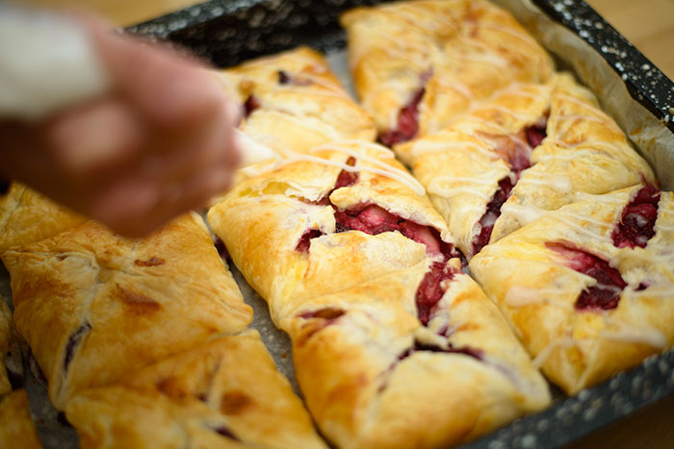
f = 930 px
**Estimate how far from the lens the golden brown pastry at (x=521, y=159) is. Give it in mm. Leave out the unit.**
438

